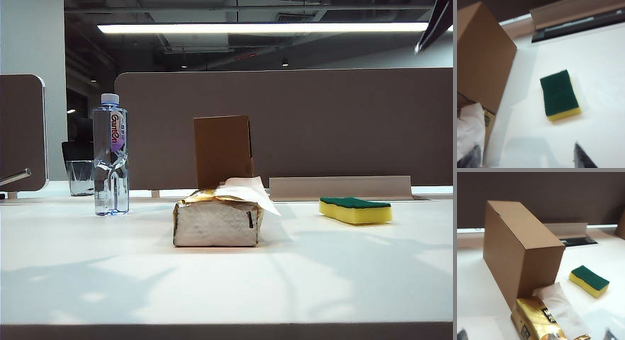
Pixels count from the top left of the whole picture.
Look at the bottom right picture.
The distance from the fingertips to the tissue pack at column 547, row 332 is 12 in.
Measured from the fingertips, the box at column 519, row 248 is 12 in away.
